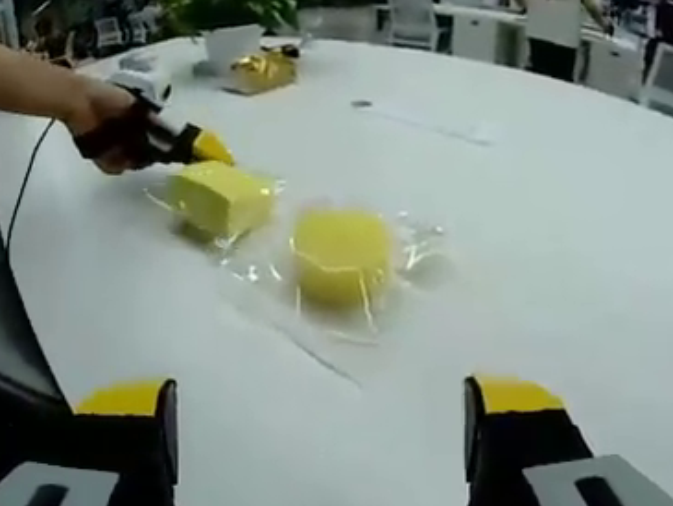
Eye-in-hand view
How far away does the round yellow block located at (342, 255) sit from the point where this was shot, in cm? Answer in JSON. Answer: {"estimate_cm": 27.8}
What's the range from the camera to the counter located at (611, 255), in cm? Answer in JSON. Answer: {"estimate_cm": 30.0}
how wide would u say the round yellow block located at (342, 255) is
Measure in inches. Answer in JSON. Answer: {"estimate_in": 3.0}
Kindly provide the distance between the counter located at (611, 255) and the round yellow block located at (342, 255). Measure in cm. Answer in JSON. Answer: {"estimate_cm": 26.8}
